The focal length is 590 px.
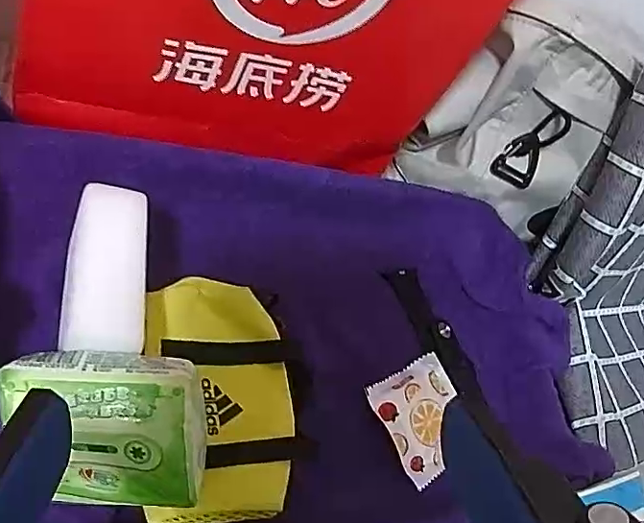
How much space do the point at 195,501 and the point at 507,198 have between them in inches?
11.69

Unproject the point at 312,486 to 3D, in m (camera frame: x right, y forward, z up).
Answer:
(-0.003, 0.267, -0.107)

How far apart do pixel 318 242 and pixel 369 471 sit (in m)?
0.138

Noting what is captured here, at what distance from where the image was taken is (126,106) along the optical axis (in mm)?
274

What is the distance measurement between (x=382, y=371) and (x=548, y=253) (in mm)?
165

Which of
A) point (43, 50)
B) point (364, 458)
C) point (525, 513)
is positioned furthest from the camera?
point (364, 458)

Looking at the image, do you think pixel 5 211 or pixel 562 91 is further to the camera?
pixel 562 91

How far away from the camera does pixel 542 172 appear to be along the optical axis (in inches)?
15.43

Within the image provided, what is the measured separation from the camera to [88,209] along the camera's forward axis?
0.773ft

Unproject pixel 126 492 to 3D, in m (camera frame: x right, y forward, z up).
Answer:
(-0.070, 0.197, -0.086)

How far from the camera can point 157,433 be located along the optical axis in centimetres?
19.3

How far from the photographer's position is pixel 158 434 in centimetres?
19.3

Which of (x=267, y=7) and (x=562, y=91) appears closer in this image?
(x=267, y=7)

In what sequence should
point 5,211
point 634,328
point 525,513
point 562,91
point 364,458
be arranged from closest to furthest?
point 525,513
point 5,211
point 364,458
point 562,91
point 634,328

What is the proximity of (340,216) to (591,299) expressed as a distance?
22.1cm

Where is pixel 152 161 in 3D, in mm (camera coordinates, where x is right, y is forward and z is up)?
(-87, 293, 52)

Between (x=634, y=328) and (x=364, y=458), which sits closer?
(x=364, y=458)

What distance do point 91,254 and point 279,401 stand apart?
0.106 metres

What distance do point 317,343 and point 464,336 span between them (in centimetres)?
10.9

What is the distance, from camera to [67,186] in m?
0.275

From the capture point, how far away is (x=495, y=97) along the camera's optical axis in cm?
35.8

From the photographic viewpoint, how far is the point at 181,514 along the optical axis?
0.217 meters

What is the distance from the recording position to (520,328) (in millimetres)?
365
